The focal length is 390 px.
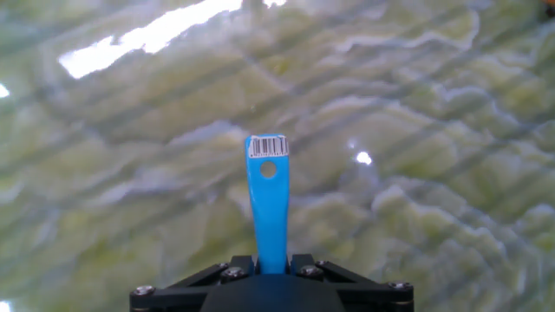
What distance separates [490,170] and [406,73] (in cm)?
10.9

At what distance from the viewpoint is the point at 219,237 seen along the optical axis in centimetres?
28.8

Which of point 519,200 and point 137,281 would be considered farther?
point 519,200

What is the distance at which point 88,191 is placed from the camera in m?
0.276

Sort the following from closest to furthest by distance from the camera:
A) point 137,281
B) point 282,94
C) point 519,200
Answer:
point 137,281, point 282,94, point 519,200

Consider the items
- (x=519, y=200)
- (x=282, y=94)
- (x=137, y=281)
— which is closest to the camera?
(x=137, y=281)

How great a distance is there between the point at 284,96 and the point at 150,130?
0.105 metres

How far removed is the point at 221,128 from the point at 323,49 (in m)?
0.106

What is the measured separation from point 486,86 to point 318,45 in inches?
6.02

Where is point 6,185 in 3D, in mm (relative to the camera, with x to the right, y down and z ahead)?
(-186, 23, 267)

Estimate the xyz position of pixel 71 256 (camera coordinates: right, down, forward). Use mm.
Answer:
(-143, 71, 269)

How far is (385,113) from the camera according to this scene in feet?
1.062

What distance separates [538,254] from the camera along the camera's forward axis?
332 millimetres

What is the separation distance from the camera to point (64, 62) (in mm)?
284

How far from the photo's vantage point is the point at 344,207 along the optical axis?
0.308 meters

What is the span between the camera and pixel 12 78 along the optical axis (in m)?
0.276

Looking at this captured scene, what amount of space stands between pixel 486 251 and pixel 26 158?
357 millimetres

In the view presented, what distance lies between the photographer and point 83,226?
273 millimetres

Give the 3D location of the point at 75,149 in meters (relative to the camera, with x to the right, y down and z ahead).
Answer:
(-0.144, -0.002, 0.278)

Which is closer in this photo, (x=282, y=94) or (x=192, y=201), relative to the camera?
(x=192, y=201)

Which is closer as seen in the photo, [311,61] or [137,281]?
[137,281]

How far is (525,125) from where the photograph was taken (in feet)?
1.135

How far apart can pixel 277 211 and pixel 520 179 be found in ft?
0.925
